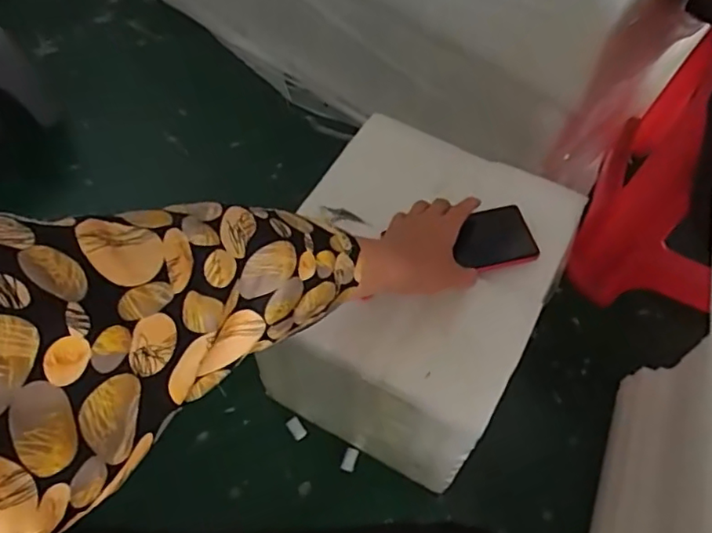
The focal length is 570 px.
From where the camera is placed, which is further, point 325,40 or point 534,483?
point 325,40

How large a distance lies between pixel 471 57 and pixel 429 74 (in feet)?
0.31

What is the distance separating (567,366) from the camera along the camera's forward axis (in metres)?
0.92

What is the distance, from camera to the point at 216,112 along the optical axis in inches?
47.96

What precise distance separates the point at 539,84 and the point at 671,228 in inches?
16.51

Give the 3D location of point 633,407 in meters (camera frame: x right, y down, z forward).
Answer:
(0.391, 0.199, 0.809)

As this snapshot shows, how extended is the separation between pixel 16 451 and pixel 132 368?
0.07m

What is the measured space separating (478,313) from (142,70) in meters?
1.09

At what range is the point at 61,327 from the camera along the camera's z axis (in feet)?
0.73

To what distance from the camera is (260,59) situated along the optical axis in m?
1.32

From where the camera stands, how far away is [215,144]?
1.18 m

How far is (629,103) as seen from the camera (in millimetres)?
1061

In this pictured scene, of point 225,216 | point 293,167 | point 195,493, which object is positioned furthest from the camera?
point 293,167

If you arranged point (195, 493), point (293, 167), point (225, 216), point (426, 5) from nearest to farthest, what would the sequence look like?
1. point (225, 216)
2. point (195, 493)
3. point (426, 5)
4. point (293, 167)

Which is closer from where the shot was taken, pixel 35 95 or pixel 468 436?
pixel 468 436

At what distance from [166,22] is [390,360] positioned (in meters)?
1.21

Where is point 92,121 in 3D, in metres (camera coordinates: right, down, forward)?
(-0.558, -0.306, 1.213)

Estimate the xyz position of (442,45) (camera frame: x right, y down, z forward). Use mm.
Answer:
(165, -421, 1089)

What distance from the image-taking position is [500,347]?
24.05 inches

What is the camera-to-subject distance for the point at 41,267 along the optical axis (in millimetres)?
229

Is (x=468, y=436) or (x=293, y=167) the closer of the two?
(x=468, y=436)

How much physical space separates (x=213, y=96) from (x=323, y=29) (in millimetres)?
277

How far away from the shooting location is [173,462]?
0.84 metres
